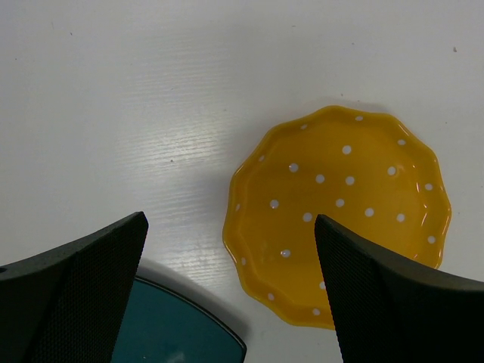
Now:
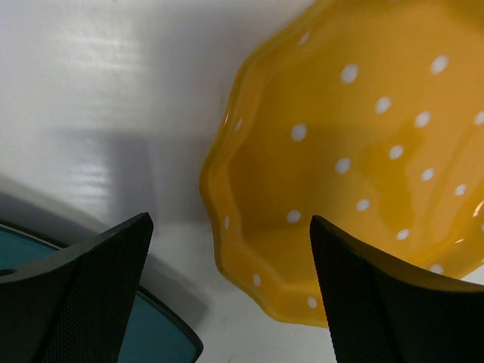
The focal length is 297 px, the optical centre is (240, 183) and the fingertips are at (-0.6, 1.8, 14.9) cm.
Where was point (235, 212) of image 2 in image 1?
[248, 255]
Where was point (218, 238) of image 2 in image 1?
[239, 272]
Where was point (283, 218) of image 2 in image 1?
[280, 255]
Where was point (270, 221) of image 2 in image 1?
[271, 258]
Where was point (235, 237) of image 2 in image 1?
[251, 270]
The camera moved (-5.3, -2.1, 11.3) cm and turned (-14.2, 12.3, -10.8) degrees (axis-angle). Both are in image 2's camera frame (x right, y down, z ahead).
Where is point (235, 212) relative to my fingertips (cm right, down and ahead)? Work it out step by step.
Same point in image 1: (248, 255)
Lens distortion: small
Corrected for the turn = (248, 255) rotated by (14.2, -12.3, 10.8) degrees = (178, 175)
Shift in x = 178 − 235 = -57 px
Pixels from centre = 178 − 240 = -62 px
Depth = (focal length × move right − pixels from centre × move ahead) / shift = (297 × (-5.3) − (-62) × 11.3) / (-57) = (-1574.1 − (-700.6)) / (-57) = -873.5 / (-57) = 15.3 cm
Right of the camera = (x − centre x) × depth / focal length = (235 − 240) × 15.3 / 297 = -0.3 cm
Down from the camera = (y − centre y) × depth / focal length = (212 − 183) × 15.3 / 297 = 1.5 cm
Offset = (right, down, depth) − fingertips = (-0.3, 1.5, 15.3) − (-0.6, 1.8, 14.9) = (0.3, -0.3, 0.4) cm
Would the fingertips close on that exact spot? yes
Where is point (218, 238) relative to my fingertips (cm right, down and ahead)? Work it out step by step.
Same point in image 1: (239, 272)
Lens distortion: small
Corrected for the turn = (239, 272) rotated by (14.2, -12.3, 10.8) degrees = (166, 190)
Shift in x = 166 − 218 = -52 px
Pixels from centre = 166 − 240 = -74 px
Depth = (focal length × move right − pixels from centre × move ahead) / shift = (297 × (-5.3) − (-74) × 11.3) / (-52) = (-1574.1 − (-836.2)) / (-52) = -737.9 / (-52) = 14.2 cm
Right of the camera = (x − centre x) × depth / focal length = (218 − 240) × 14.2 / 297 = -1.1 cm
Down from the camera = (y − centre y) × depth / focal length = (238 − 183) × 14.2 / 297 = 2.6 cm
Offset = (right, down, depth) − fingertips = (-1.1, 2.6, 14.2) − (-0.6, 1.8, 14.9) = (-0.5, 0.8, -0.7) cm
Would the fingertips close on that exact spot? yes
